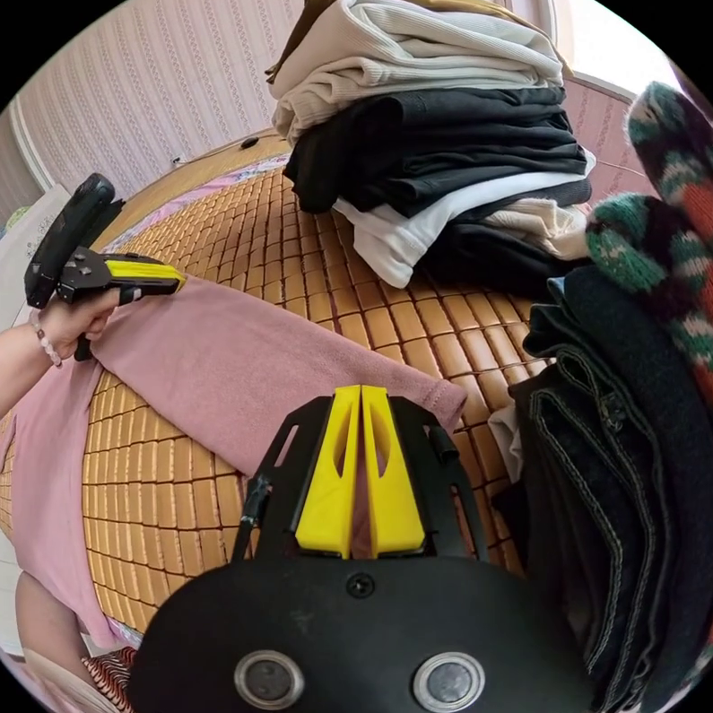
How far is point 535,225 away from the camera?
0.502 ft

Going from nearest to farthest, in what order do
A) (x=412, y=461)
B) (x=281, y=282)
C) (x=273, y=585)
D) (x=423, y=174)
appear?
(x=273, y=585) → (x=412, y=461) → (x=423, y=174) → (x=281, y=282)

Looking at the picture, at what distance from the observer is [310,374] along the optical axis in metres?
0.17

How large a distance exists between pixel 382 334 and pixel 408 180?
11.3cm

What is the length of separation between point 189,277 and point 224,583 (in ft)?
1.05

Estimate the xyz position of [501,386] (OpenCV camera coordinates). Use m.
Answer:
(0.100, 0.018, 0.155)

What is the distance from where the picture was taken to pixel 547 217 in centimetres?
14.9

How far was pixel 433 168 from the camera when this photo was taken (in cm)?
15.7

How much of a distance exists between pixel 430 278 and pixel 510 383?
0.11 metres

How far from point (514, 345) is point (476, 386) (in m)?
0.05

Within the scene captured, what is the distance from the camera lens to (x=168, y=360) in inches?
7.87

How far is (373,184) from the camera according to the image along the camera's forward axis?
6.73 inches

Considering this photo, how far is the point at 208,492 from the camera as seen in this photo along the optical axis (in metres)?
0.14

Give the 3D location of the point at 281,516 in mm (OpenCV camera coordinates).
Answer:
(-21, 43, 58)

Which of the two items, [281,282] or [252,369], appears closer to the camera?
[252,369]

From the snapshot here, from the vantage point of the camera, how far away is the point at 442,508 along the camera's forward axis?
5.9cm

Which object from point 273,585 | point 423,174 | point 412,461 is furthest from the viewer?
point 423,174

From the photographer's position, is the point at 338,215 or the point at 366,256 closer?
the point at 366,256

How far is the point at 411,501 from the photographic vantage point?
6.2 centimetres

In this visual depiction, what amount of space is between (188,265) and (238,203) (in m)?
0.18

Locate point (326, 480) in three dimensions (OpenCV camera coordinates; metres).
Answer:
(-0.010, 0.037, 0.070)

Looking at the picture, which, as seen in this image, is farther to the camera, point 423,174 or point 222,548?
point 423,174

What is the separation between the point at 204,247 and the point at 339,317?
0.936 feet
